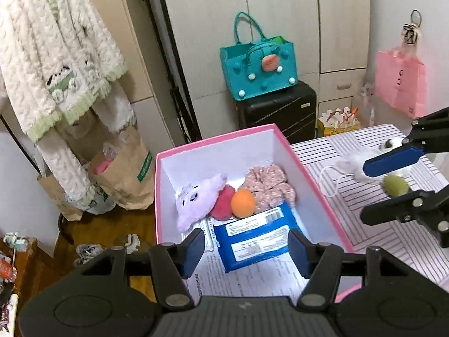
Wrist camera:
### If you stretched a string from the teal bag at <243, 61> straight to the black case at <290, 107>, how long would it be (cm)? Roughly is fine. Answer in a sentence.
A straight line from the teal bag at <243, 61> to the black case at <290, 107> would be 29 cm long.

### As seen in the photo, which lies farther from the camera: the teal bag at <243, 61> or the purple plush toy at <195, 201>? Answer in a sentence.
Between the teal bag at <243, 61> and the purple plush toy at <195, 201>, the one lying at greater depth is the teal bag.

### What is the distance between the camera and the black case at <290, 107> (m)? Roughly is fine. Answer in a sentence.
From the lens, the black case at <290, 107> is about 0.95 m away.

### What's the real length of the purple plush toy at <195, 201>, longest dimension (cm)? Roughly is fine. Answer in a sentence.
The longest measurement of the purple plush toy at <195, 201> is around 9 cm.

